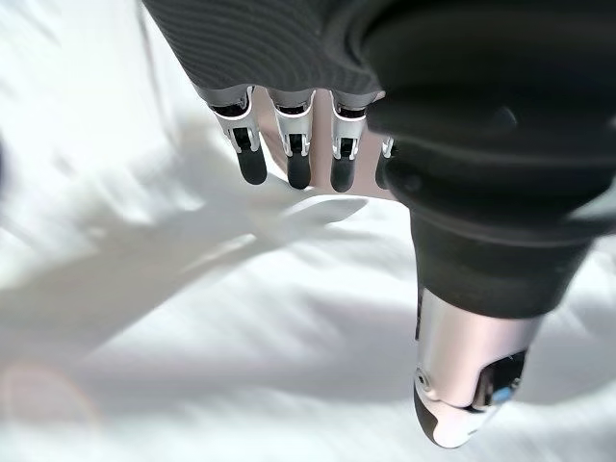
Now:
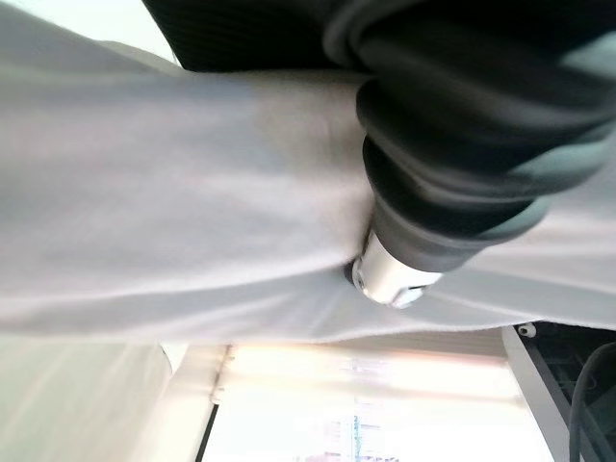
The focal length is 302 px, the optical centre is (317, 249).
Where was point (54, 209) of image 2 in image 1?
out of view
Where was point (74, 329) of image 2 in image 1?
out of view
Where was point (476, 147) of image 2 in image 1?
on the gripper
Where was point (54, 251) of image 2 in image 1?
out of view
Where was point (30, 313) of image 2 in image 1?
out of view
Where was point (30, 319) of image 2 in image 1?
out of view
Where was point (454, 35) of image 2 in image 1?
on the gripper
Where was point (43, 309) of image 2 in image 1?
out of view
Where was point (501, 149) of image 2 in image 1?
on the gripper
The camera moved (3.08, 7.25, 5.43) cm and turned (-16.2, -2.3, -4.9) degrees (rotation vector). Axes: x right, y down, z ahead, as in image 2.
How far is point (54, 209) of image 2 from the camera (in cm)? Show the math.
Match in image 1: out of view, so can't triangulate
Depth ≈ 10.7 cm
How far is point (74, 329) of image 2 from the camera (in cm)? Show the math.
Match in image 1: out of view, so can't triangulate
Depth ≈ 13.4 cm
